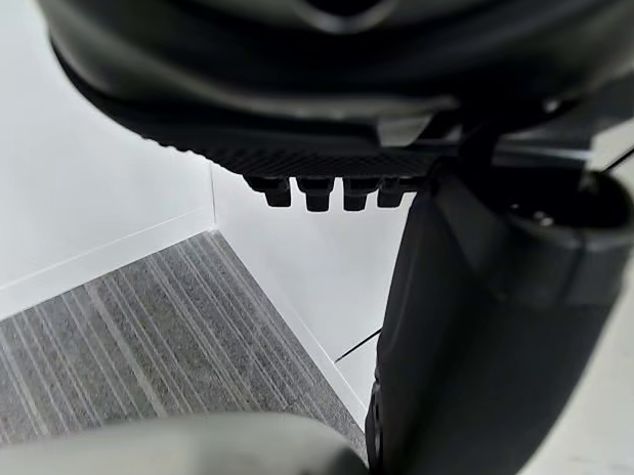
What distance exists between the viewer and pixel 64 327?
0.56 m

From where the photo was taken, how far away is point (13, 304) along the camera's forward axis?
541mm

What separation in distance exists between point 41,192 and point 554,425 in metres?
0.57

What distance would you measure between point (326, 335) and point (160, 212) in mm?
393

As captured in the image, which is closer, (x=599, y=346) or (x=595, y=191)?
(x=595, y=191)

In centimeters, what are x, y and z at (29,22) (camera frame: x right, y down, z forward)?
(-26.9, -20.2, 29.8)

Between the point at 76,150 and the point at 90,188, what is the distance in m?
0.07

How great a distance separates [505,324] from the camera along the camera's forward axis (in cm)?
3.9

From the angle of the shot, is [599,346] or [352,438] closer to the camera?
[599,346]

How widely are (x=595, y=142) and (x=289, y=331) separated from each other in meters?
0.59

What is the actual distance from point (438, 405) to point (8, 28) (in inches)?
17.63

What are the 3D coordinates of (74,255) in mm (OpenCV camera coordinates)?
(-423, 32, 553)

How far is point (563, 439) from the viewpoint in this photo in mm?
228

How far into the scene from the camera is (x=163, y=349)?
0.58 metres

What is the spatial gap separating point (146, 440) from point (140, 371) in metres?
0.52

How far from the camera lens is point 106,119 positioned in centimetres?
41.7

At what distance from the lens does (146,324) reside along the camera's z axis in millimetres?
597

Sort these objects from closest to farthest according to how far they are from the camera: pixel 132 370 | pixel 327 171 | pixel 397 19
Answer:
pixel 397 19, pixel 327 171, pixel 132 370

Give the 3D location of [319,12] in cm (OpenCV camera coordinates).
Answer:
(0.0, -3.0, 4.3)

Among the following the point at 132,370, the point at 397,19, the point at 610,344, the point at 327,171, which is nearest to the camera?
the point at 397,19

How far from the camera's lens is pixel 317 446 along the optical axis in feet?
0.23

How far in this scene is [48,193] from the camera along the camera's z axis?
44.4 cm
